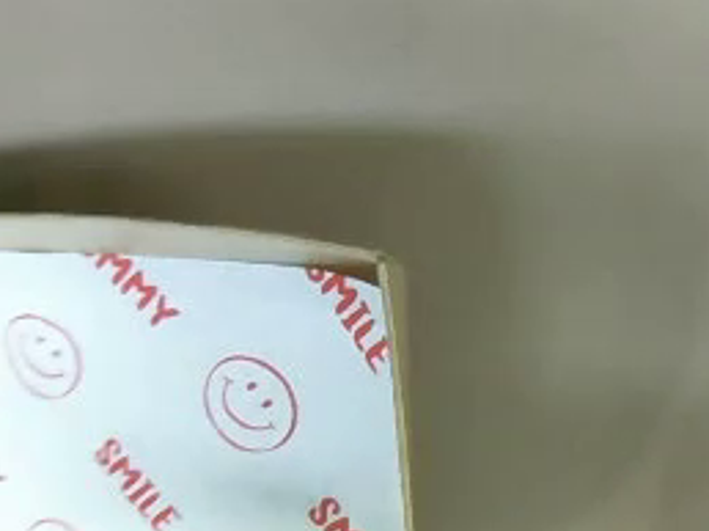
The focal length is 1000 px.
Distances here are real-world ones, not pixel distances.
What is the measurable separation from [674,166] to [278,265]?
7.8cm

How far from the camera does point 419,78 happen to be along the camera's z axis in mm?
178

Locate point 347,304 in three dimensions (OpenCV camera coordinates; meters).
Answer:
(-0.001, 0.006, 0.145)

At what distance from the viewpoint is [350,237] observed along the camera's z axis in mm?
187

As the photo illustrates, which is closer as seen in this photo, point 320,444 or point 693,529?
point 320,444

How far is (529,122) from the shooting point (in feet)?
0.58

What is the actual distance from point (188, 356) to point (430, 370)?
55 mm

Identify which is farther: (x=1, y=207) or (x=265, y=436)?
(x=1, y=207)

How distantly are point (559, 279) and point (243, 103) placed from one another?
0.220ft

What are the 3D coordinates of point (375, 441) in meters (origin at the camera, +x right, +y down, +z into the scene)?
(0.003, 0.027, 0.151)

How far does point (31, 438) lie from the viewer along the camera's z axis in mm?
170

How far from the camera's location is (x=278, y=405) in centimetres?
15.2

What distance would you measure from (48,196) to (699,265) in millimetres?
126

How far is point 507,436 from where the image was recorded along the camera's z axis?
191 millimetres

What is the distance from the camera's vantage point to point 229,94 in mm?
183

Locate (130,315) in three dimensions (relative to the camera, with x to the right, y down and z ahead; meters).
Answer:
(-0.035, 0.007, 0.154)

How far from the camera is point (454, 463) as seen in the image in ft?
0.63

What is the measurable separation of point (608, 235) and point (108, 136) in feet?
0.32

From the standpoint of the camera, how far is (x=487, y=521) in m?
0.20
